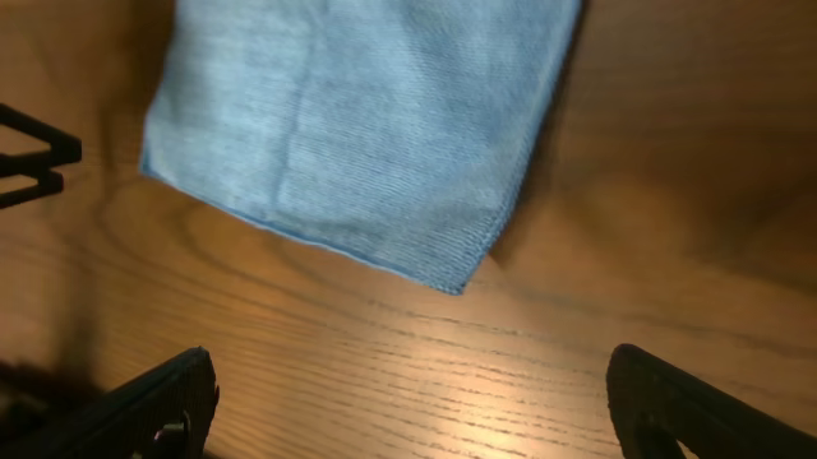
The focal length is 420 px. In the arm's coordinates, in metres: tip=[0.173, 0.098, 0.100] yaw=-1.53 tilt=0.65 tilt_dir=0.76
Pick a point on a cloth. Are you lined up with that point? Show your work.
Cloth: pixel (347, 110)
Going straight down, the gripper lands at: (513, 311)
Error right in the image ≈ -0.093 m
Error up in the image ≈ 0.109 m
Image right, in the arm's axes = (cos(yaw), sin(yaw)) = (cos(-1.53), sin(-1.53)) = (0.041, -0.999)
Image up, in the arm's axes = (-sin(yaw), cos(yaw)) = (0.999, 0.041)
Move = error right · image right + error up · image up = -0.093 · (0.041, -0.999) + 0.109 · (0.999, 0.041) = (0.105, 0.097) m
New position = tip + move = (0.173, 0.098) + (0.105, 0.097) = (0.278, 0.195) m
Length of the move = √(0.105² + 0.097²) = 0.143 m
Lined up (within 0.02 m)? 0.143 ≥ 0.02, so no
